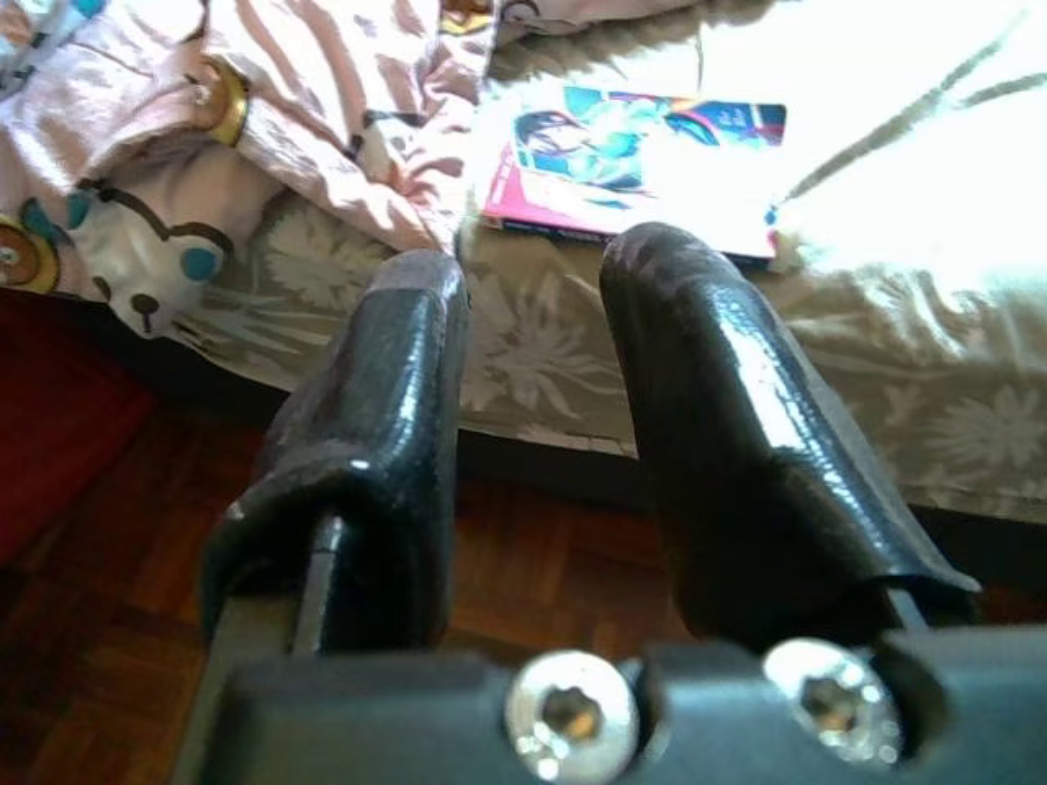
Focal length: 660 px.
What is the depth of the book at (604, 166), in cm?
49.2
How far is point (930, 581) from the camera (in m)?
0.065
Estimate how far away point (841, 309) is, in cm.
45.9
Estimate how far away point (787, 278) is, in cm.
46.3
